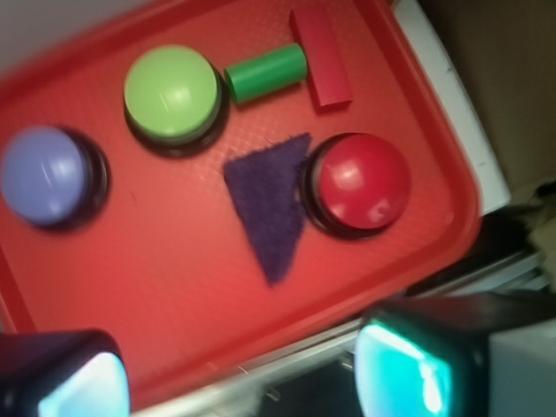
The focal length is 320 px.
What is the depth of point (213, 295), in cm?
26.6
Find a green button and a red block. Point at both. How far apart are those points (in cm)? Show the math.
Green button: pixel (171, 95), depth ≈ 23.8 cm
Red block: pixel (321, 56), depth ≈ 25.8 cm
Offset in the image plane ≈ 12.7 cm
Depth offset = 25.8 − 23.8 = 2.0 cm
Total distance = √(offset in the image plane² + depth offset²) = √(12.7² + 2.0²) = 12.9 cm
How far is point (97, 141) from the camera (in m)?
0.271
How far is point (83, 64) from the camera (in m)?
0.273
